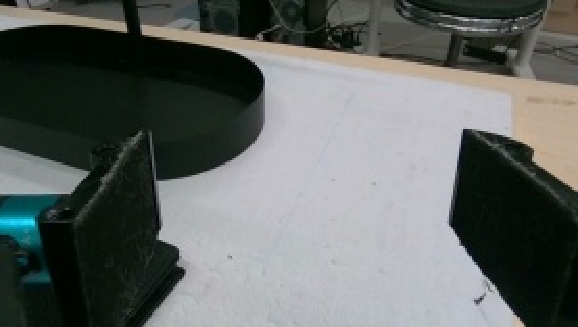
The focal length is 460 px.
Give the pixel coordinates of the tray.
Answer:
[88, 96]

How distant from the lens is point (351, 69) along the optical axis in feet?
1.417

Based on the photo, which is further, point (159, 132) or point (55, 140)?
point (159, 132)

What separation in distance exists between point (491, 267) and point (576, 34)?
101.92 inches

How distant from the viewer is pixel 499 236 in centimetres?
9.4

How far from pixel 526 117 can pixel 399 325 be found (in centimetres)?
24.3

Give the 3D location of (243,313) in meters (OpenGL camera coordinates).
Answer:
(-0.022, -0.071, -0.211)

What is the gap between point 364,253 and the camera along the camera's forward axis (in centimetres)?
24.4

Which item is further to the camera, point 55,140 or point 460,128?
point 460,128

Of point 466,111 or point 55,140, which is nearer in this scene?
point 55,140

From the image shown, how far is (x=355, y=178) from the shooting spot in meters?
0.298

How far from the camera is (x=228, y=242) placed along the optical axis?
0.817 ft

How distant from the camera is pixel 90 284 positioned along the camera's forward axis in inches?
2.84

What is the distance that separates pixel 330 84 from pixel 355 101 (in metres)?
0.037

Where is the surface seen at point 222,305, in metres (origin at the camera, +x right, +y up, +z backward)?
(-0.032, -0.069, -0.216)

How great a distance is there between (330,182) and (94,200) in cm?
22.5

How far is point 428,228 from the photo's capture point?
26.0cm

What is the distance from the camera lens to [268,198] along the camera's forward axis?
280 mm
